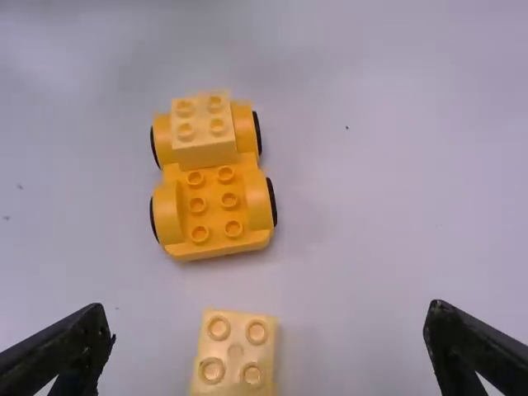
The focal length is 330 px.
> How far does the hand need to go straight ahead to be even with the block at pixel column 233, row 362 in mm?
17 mm forward.
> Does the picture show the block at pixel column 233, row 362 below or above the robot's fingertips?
In the picture, the block at pixel column 233, row 362 is below the robot's fingertips.
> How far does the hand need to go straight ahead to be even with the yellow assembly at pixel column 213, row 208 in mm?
75 mm forward.
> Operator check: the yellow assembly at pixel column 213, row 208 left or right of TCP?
Left!
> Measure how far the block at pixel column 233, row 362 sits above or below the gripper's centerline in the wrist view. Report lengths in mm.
A correction of 40 mm down.
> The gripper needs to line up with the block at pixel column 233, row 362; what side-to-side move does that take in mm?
It's 13 mm left.
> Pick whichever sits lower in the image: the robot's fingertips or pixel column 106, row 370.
In the image, pixel column 106, row 370 appears lower than the robot's fingertips.
